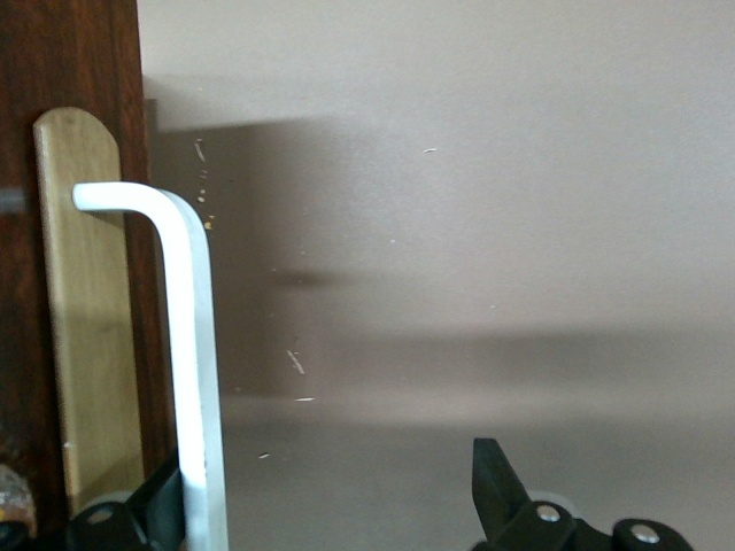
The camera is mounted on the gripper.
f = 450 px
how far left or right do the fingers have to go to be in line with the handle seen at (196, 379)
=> 3.6 centimetres to the left
